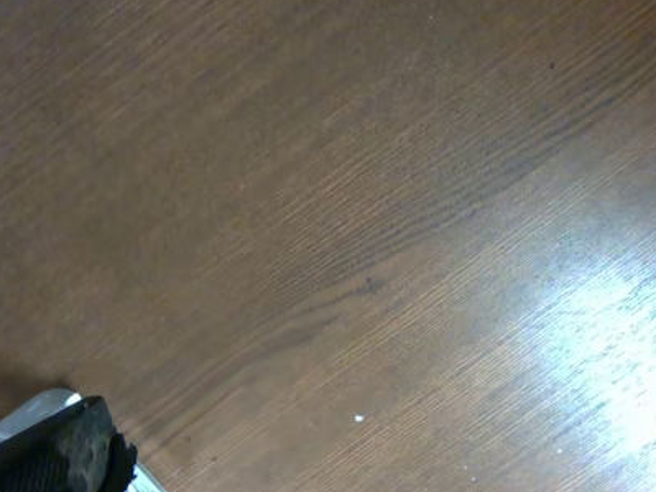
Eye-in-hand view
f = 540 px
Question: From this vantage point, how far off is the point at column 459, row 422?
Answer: 334 mm.

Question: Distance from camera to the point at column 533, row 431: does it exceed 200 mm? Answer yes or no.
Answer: Yes.

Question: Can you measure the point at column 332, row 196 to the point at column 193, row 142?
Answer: 85 mm.

